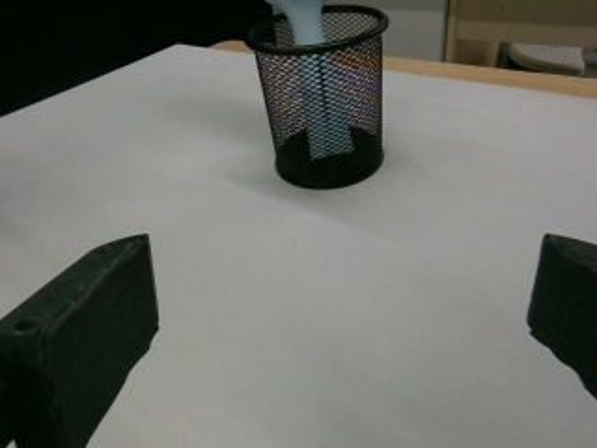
Input: Taking 7 in as the threshold, is the spot at pixel (476, 137) beyond it from the camera?
Output: Yes.
Input: i need the depth for the spot at pixel (405, 400)
Output: 6.4 in.
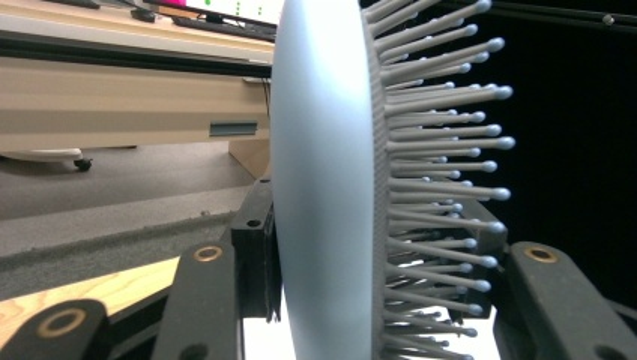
Input: Taking 19 in as the threshold, is the spot at pixel (108, 303) beyond it from the camera?
Output: No.
Input: i need the depth for the spot at pixel (498, 117)
Output: 44.1 in.
